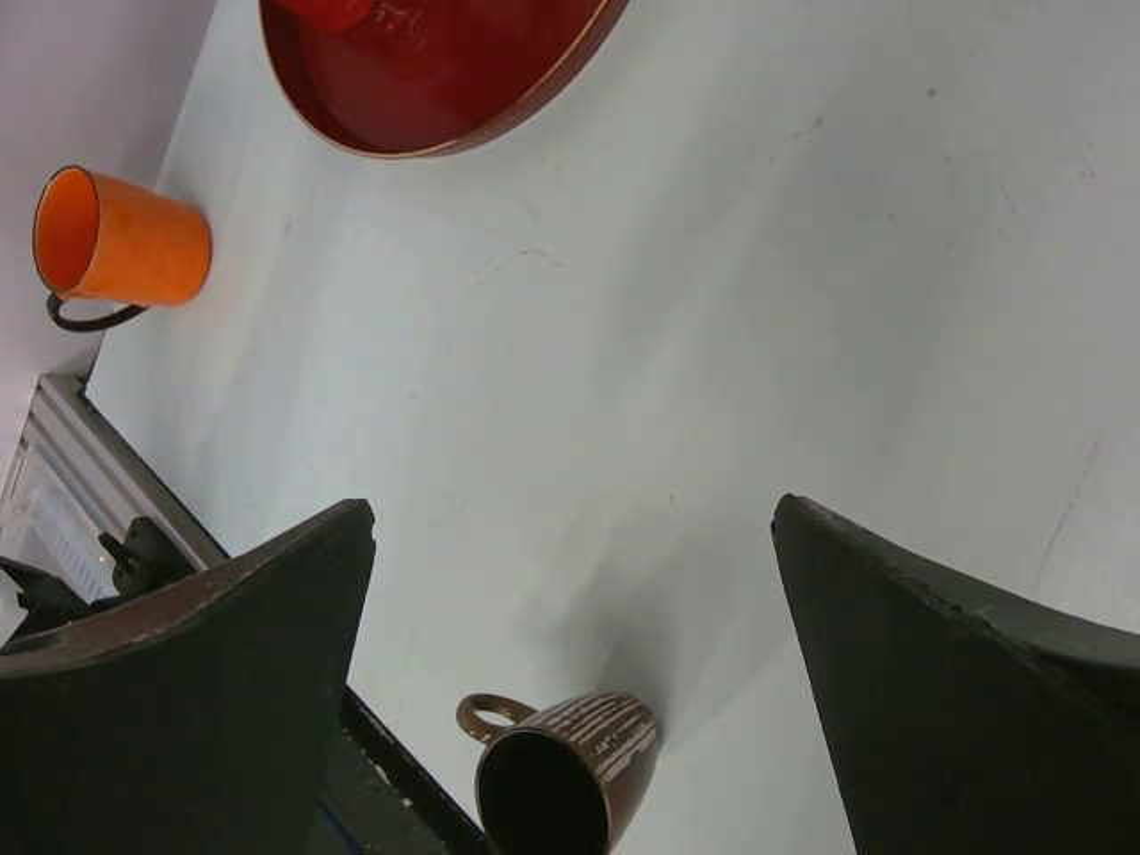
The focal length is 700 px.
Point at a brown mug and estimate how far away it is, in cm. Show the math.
Position in the image: (563, 773)
Opposite edges: (477, 775), (651, 773)
Span in pixels = √((651 − 477)² + (775 − 773)²) = 174 px
Physical span ≈ 8.0 cm
Depth = focal length × physical span ÷ span in pixels = 700 × 8.0 ÷ 174 = 32.2 cm
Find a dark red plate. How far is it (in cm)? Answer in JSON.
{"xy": [433, 75], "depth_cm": 42.7}
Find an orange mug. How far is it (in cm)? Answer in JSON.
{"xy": [116, 241], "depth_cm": 47.1}
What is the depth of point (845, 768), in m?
0.112
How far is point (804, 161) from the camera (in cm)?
32.4
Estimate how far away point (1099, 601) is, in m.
0.268
